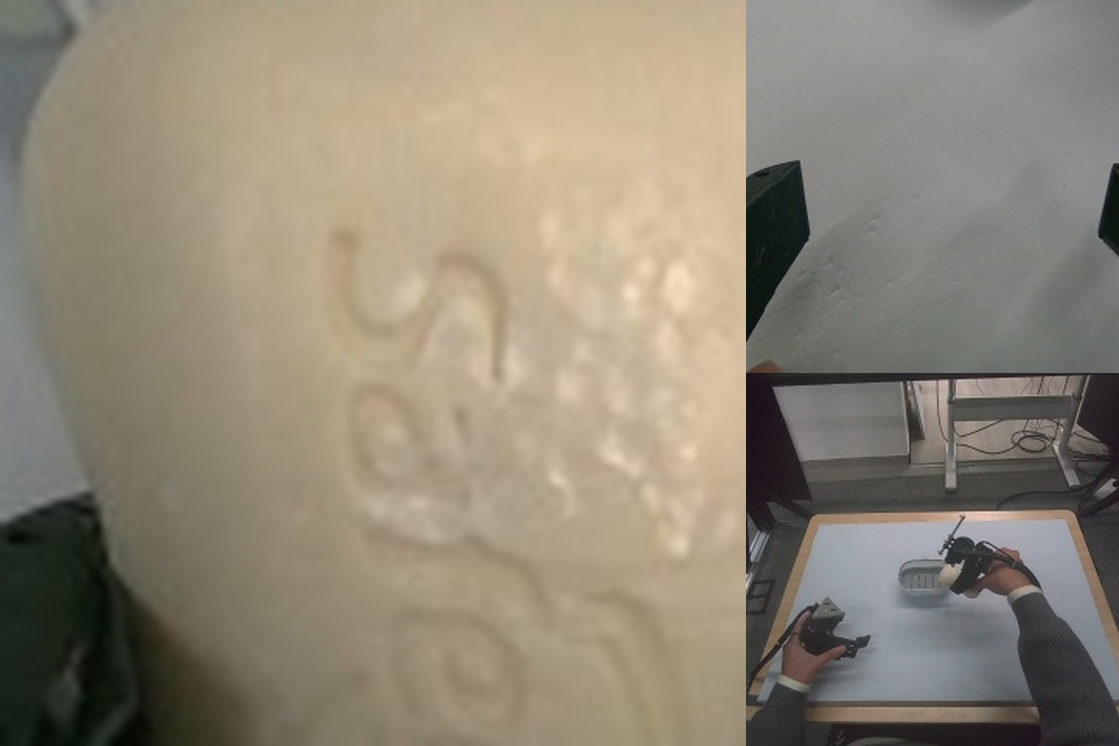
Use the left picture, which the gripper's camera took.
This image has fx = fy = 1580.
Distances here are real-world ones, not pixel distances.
[request] need distance the spot at pixel column 699, row 358 to the spot at pixel column 408, row 445
Tell me briefly.
[reply] Somewhere around 1.5cm.
[request] Tell me how far into the scene the spot at pixel column 408, row 445 sits, measured from the camera. Answer in a sentence.
[reply] The spot at pixel column 408, row 445 sits about 7.8cm away.
[request] Give me the depth of the spot at pixel column 495, row 220. Tell me briefly.
[reply] 7.7cm.
[request] So how far away from us is the spot at pixel column 699, row 358 in this picture? Answer in a sentence.
[reply] The spot at pixel column 699, row 358 sits about 7.9cm away.
[request] Report the depth value at the spot at pixel column 395, row 307. Tell me briefly.
[reply] Estimated at 7.7cm.
[request] Work out how far the spot at pixel column 734, row 141 is from the spot at pixel column 495, row 220. Answer in a sentence.
[reply] It comes to 1.3cm.
[request] Depth to the spot at pixel column 343, row 68, please. Answer in a sentence.
[reply] The camera is 8.0cm from the spot at pixel column 343, row 68.
[request] The spot at pixel column 3, row 213 further away than the spot at pixel column 734, row 141? Yes or no?
[reply] yes
